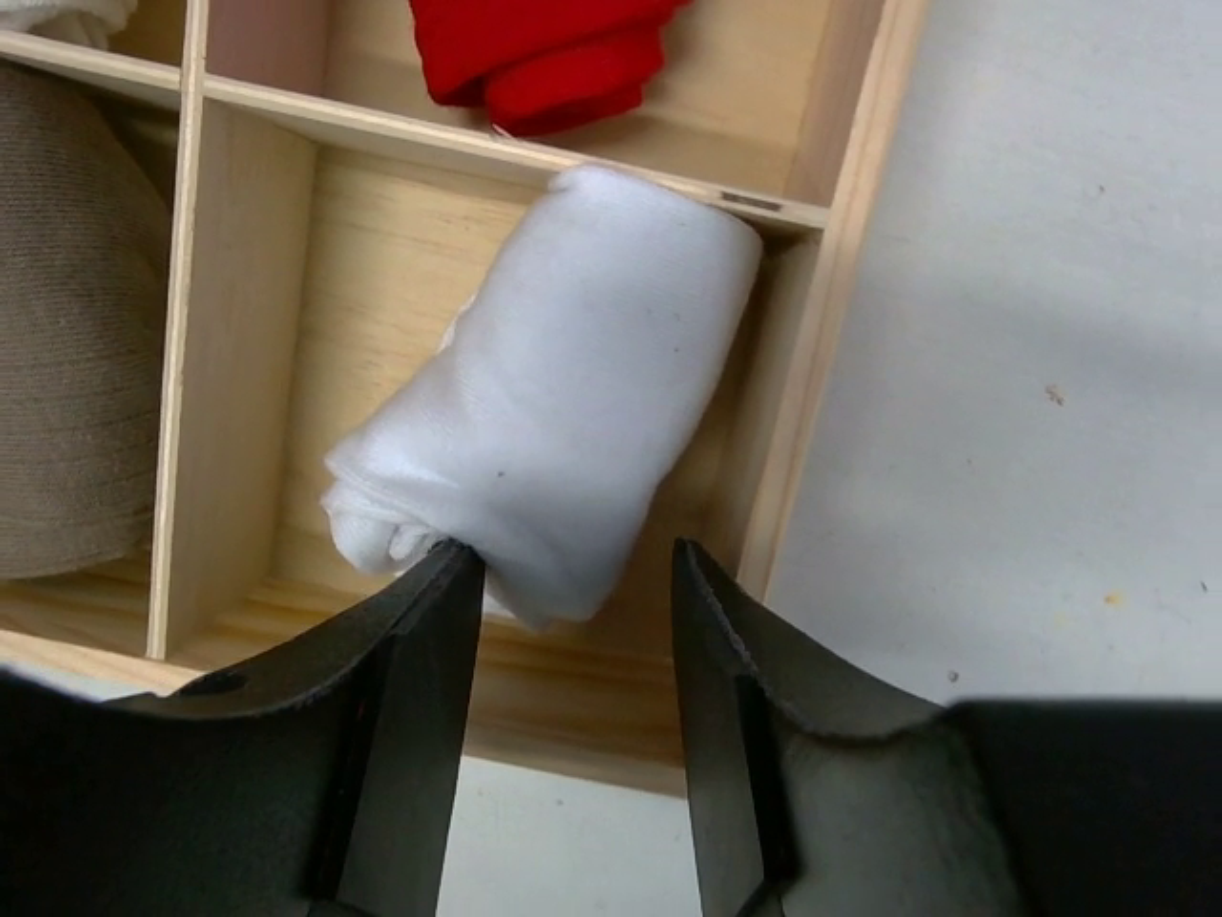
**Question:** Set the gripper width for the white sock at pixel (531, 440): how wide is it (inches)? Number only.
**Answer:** 1.9

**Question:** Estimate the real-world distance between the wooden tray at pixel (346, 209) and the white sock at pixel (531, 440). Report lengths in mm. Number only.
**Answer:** 80

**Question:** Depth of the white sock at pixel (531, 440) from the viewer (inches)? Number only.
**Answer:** 5.3

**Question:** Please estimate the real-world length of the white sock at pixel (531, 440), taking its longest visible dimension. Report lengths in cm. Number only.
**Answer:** 7.0

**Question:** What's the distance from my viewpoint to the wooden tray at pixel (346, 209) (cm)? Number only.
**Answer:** 17.0

